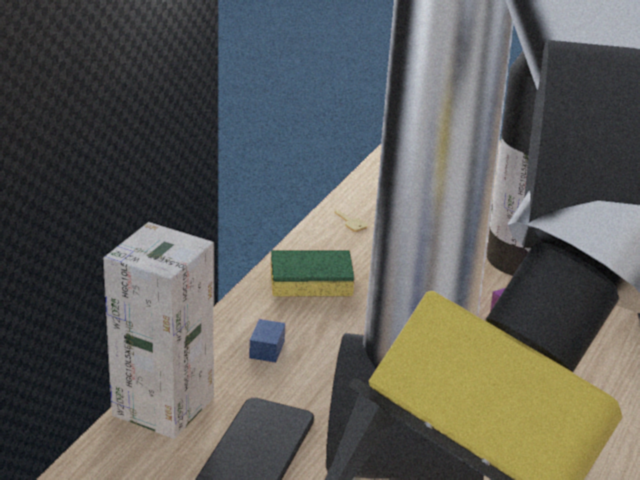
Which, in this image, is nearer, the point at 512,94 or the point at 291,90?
the point at 512,94

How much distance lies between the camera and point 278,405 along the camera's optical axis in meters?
1.250

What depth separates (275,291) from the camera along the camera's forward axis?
55.86 inches

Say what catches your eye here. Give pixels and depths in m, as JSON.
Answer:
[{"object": "key", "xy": [352, 223], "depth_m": 1.559}, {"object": "box", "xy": [160, 328], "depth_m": 1.155}]

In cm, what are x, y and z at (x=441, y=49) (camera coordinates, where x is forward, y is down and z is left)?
(88.3, -12.9, -8.2)

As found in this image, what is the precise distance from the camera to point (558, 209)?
641 mm

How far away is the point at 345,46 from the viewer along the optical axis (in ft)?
12.562

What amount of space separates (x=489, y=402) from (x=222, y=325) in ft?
2.493

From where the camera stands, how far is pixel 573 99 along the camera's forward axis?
2.069 ft

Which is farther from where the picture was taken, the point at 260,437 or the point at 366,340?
the point at 260,437

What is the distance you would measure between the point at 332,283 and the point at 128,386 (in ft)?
0.975

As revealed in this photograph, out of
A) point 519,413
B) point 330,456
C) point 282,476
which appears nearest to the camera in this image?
point 519,413

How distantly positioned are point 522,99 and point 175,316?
464 millimetres

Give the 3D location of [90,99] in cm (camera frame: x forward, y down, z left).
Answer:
(165.0, -17.8, 29.0)

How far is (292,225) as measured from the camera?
9.627ft

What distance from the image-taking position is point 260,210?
2.986 m

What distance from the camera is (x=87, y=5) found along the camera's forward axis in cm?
159.0

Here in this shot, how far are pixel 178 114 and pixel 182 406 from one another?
0.743 metres
